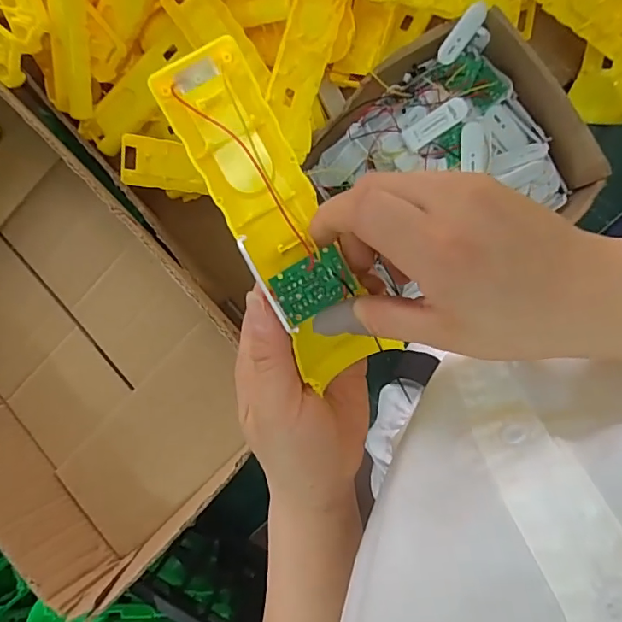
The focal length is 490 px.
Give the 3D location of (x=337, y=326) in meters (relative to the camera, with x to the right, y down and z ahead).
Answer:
(0.012, 0.007, 0.228)

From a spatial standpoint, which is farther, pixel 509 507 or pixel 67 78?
pixel 67 78

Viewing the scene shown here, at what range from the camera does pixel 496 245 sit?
0.585ft

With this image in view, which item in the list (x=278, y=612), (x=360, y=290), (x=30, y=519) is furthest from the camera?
(x=30, y=519)

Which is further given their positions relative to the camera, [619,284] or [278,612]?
[278,612]

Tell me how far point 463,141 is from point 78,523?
1.510ft

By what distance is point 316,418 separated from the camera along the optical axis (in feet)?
0.78

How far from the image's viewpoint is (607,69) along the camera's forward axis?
43.2 centimetres

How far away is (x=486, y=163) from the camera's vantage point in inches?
16.97

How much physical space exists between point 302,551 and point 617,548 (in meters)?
0.16

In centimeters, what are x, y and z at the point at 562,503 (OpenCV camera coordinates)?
(8.5, 6.5, 16.7)

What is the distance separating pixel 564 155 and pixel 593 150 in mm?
36

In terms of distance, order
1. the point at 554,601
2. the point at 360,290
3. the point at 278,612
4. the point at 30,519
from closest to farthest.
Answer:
the point at 554,601 < the point at 360,290 < the point at 278,612 < the point at 30,519

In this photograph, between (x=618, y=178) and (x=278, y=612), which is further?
(x=618, y=178)

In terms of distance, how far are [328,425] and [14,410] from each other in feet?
1.15

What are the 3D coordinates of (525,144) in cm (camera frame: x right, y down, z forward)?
(19.0, -14.8, 43.9)

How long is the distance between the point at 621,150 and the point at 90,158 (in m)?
0.48

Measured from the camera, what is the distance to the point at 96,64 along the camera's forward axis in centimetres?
46.2

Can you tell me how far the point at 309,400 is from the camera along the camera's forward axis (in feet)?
0.77

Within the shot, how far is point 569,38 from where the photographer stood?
434 mm

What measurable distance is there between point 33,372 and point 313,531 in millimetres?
329

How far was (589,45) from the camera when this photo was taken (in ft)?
1.39

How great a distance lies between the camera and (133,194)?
1.440 ft
